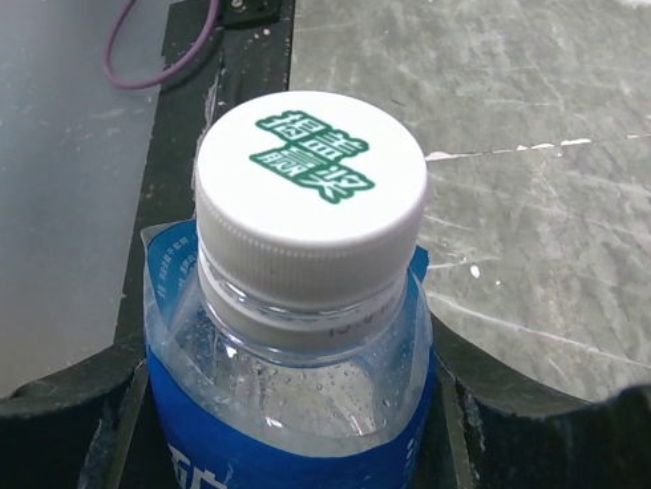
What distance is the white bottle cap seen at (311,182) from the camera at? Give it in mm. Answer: Its depth is about 60 mm.
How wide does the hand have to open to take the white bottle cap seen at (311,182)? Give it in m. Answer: Somewhere near 0.027 m.
